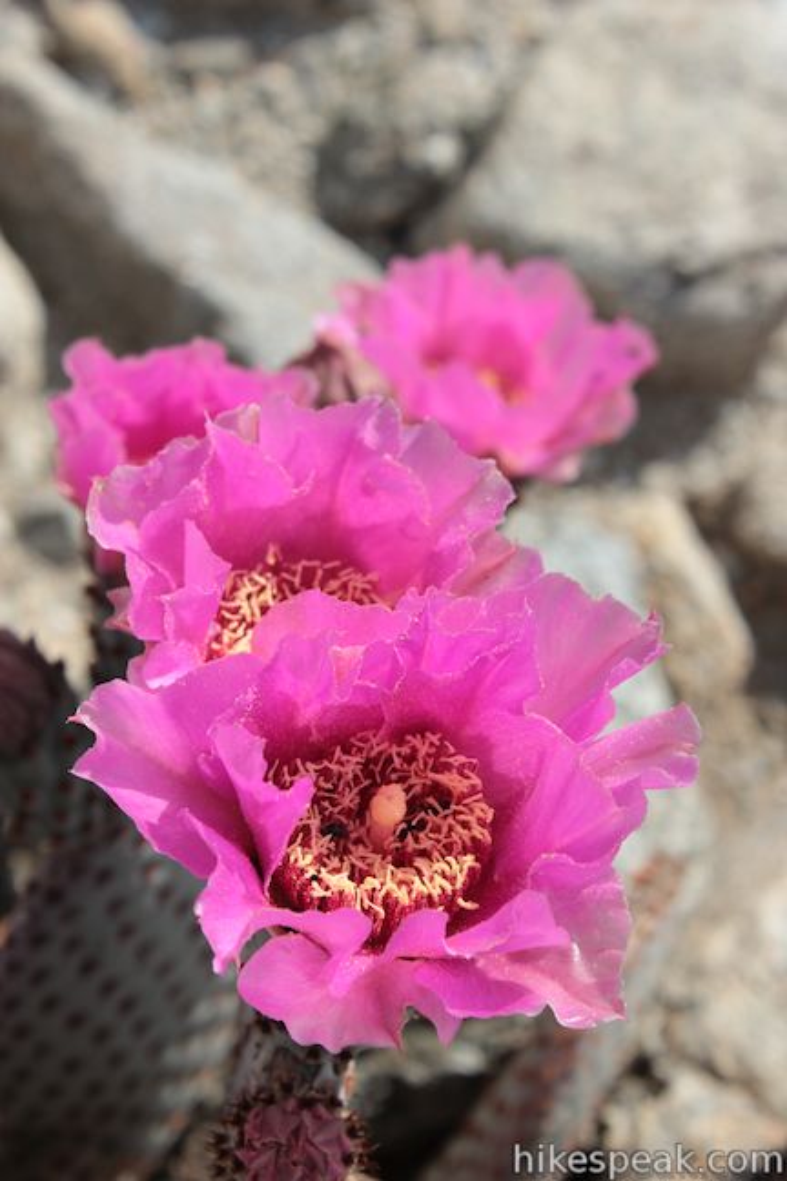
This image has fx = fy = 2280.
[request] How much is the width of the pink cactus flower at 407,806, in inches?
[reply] 2.7
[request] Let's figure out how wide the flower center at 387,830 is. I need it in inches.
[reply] 1.0
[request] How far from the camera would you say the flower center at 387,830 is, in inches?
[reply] 10.6
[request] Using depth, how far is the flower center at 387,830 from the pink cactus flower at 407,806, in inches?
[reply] 0.2
